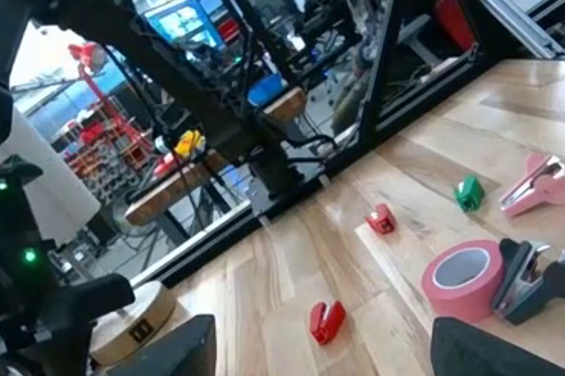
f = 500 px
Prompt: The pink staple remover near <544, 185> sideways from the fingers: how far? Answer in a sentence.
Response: The sideways correction needed to align the end effector with the pink staple remover near <544, 185> is 18.9 cm to the right.

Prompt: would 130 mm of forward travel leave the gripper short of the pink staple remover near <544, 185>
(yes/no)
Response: Yes

